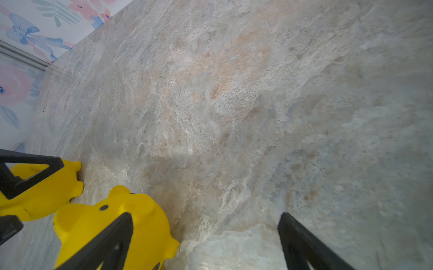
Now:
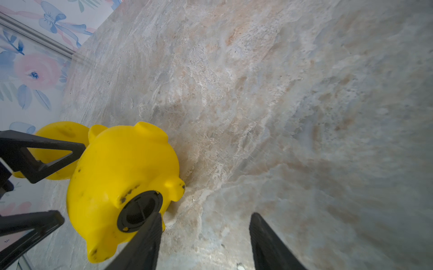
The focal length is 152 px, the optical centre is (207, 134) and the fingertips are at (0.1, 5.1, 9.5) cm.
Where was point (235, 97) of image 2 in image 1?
[219, 152]
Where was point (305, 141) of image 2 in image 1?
[280, 205]
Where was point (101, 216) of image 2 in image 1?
out of view
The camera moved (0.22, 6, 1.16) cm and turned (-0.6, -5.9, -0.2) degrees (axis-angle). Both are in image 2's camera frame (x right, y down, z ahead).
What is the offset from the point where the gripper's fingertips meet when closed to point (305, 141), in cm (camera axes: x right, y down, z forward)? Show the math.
Same point in image 1: (280, 205)
Lens distortion: small
Without the rotation = (280, 205) rotated by (0.6, 5.9, 0.2) degrees = (300, 207)
Disparity in y = 207 - 141 = 66 px
Pixels from centre = 207 - 134 = 73 px
Depth = (focal length * move down - pixels from centre * move ahead) / disparity = (152 * 6 - 73 * 1.16) / 66 = (912 - 84.68) / 66 = 827.32 / 66 = 12.5 cm
Right of the camera = (x - centre x) * depth / focal length = (305 - 207) * 12.5 / 152 = 8.1 cm
Down from the camera = (y - centre y) * depth / focal length = (141 - 134) * 12.5 / 152 = 0.6 cm
Offset = (right, down, depth) - fingertips = (8.1, 0.6, 12.5) - (0.1, 5.1, 9.5) = (8.0, -4.5, 3.0) cm
Is that point where the fingertips would close? no
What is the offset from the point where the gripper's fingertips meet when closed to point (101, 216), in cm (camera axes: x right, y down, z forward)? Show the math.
Same point in image 1: out of view, so can't triangulate
Depth by eye: about 12.4 cm
Right of the camera: about -8.6 cm
Down from the camera: about 6.2 cm
Offset = (right, down, depth) - fingertips = (-8.6, 6.2, 12.4) - (0.1, 5.1, 9.5) = (-8.7, 1.1, 2.9) cm
Is that point where the fingertips would close? no
